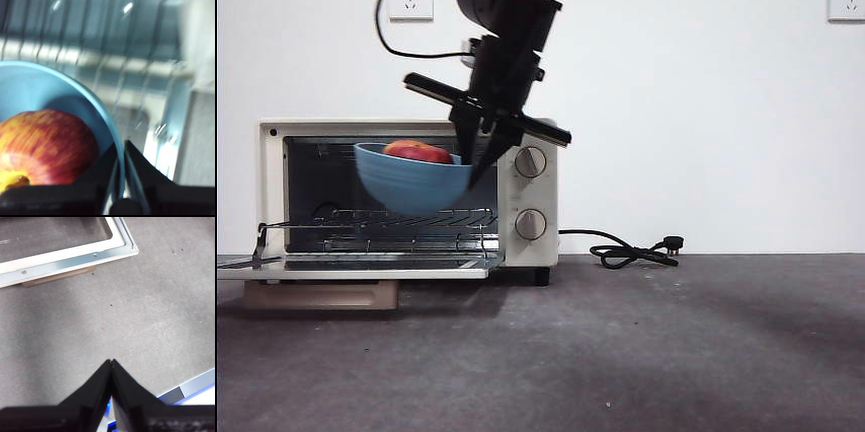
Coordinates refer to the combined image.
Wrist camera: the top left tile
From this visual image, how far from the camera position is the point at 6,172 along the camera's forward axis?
0.12 metres

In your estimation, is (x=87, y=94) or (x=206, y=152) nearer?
(x=87, y=94)

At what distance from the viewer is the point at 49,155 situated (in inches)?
4.56

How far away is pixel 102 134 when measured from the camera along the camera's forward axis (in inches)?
5.54

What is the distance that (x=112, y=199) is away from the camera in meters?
0.09

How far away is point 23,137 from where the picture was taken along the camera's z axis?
11.8 cm

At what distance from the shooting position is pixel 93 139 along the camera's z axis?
14.1 centimetres

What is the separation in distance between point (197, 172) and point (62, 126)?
16.8 centimetres

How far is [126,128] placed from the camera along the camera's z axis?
251 mm

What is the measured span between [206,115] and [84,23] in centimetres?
17.7

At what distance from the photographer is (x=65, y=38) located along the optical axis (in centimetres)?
25.1

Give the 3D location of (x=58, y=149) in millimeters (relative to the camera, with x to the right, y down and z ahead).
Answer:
(-28, 24, 119)

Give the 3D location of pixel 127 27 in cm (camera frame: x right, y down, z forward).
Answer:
(2.3, -9.0, 22.7)

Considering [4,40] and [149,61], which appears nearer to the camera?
[149,61]

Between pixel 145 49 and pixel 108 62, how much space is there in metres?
0.04

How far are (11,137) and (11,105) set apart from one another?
1.78 inches

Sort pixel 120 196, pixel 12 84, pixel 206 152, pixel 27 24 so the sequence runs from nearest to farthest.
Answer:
1. pixel 120 196
2. pixel 12 84
3. pixel 206 152
4. pixel 27 24
